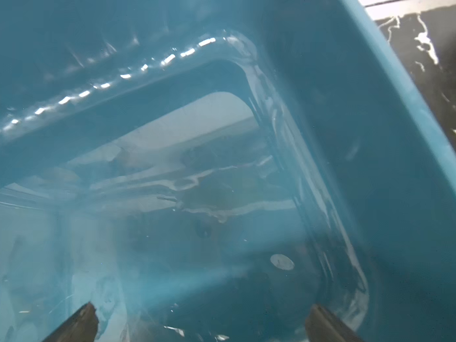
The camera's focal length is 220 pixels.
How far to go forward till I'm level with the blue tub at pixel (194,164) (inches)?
4 inches

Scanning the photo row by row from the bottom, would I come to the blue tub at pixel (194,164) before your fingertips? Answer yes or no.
no

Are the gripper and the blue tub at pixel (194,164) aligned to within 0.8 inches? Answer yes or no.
no

